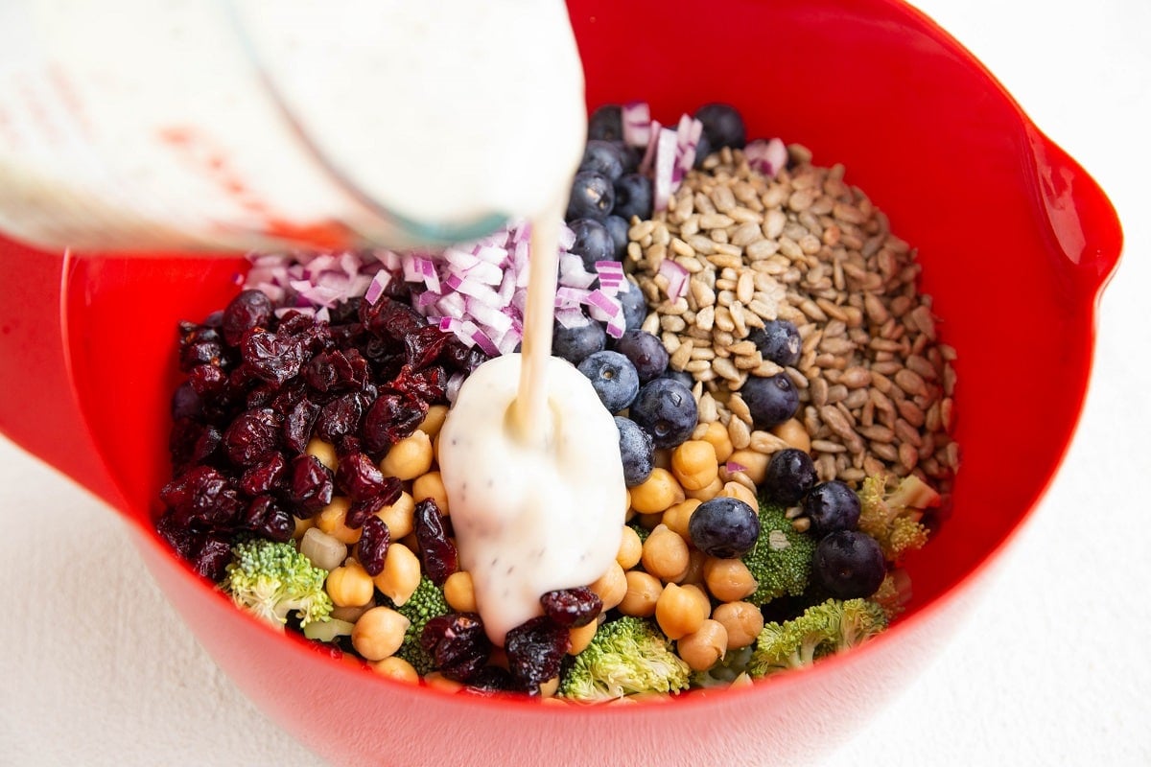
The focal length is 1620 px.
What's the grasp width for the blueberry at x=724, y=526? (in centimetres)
Close to 1.5 cm.

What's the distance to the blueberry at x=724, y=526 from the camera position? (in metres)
0.329 m.

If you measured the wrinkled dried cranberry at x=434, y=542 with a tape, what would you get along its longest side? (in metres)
0.017 m or so.

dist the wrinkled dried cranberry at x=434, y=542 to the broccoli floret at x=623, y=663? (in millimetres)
My estimate is 45 mm.

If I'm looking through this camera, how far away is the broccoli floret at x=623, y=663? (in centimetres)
31.8 cm from the camera.

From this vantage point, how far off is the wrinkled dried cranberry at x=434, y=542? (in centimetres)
Its depth is about 32.3 cm.

